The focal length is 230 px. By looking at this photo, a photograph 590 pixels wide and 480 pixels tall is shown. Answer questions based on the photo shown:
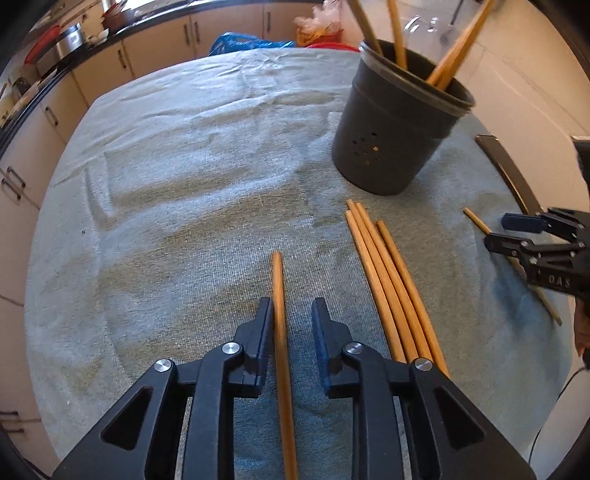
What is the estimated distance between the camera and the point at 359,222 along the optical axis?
151 millimetres

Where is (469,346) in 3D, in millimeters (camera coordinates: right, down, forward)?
(136, 77, 123)

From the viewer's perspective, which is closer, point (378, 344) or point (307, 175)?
point (378, 344)

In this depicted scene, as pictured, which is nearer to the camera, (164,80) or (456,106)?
(456,106)

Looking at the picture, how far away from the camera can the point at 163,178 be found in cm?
15.9

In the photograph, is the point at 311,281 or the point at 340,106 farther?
the point at 340,106

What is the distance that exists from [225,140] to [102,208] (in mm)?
128

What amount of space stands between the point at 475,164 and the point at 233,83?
1.074 feet

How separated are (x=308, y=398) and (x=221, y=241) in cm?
11.1

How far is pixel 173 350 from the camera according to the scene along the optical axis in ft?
0.366

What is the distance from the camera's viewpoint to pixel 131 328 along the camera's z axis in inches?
4.42

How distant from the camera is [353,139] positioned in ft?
0.460

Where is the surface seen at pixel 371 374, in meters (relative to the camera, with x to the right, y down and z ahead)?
(0.026, 0.042, 0.063)

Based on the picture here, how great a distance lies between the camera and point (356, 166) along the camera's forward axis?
0.154m

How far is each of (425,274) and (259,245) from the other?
119mm

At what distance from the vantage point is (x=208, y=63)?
257 millimetres

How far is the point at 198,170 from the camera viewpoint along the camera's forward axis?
16.4cm
